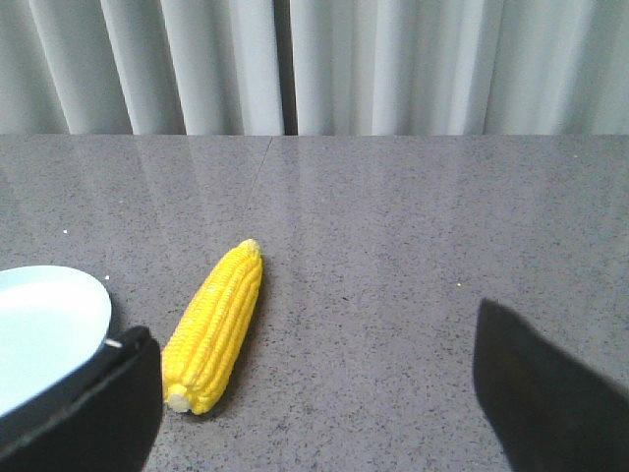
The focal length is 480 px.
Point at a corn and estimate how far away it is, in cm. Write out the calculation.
Pixel: (200, 354)
Edges: (184, 314), (244, 336)
Size in pixels = √((244 − 184)² + (336 − 314)²) = 64 px
True size ≈ 4.8 cm
Distance = focal length × true size ÷ size in pixels = 480 × 4.8 ÷ 64 = 36.0 cm
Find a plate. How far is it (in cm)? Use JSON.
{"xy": [55, 309], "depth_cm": 43.6}
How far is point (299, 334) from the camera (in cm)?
40.5
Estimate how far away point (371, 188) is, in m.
0.606
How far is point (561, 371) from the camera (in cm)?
8.6
